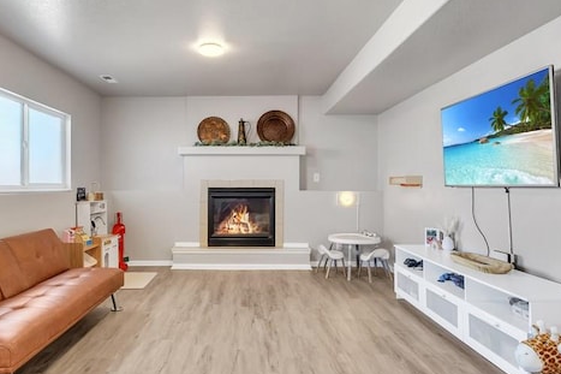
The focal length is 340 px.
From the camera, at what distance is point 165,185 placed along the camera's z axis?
534 cm

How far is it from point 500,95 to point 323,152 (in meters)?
2.99

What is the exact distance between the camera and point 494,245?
3085 mm

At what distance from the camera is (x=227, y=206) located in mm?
5286

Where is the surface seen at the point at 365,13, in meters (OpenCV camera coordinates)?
(0.66, -1.37, 2.88)

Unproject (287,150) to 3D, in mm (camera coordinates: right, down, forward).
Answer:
(80, -541, 5279)

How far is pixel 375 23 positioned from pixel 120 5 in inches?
81.2

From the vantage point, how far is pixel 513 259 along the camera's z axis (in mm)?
2869

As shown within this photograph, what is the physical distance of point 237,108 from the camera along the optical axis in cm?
539

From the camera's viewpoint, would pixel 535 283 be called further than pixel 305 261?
No

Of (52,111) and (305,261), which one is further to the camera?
(305,261)

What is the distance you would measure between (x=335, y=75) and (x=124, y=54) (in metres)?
2.51

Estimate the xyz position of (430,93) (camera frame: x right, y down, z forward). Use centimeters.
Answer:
(163, -103, 407)

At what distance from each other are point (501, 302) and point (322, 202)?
2.90 m

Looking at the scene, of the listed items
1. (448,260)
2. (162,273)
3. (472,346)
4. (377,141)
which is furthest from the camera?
(377,141)

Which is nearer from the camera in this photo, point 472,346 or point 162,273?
point 472,346

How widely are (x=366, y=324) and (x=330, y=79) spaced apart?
3.02 metres

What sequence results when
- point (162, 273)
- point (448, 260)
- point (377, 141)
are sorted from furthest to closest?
point (377, 141)
point (162, 273)
point (448, 260)

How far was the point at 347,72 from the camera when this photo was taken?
163 inches

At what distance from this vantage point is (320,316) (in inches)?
129

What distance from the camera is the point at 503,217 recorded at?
118 inches

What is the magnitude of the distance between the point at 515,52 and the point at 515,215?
124 cm

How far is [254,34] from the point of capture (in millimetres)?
3141
